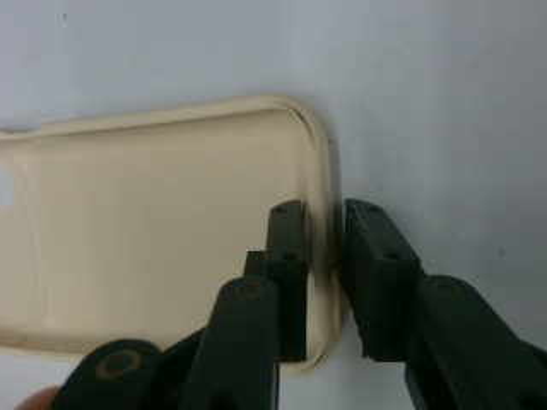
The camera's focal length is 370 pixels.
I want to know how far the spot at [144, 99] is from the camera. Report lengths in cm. It's about 12.1 cm away.
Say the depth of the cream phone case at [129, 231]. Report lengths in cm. That's 13.2 cm.
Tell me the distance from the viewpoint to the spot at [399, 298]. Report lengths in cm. Somewhere near 7.0 cm.
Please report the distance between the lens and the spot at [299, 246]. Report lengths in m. 0.073 m, roughly.
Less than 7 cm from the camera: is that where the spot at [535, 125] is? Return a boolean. False
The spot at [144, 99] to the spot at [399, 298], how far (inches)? Roughly 3.9 in in a straight line.
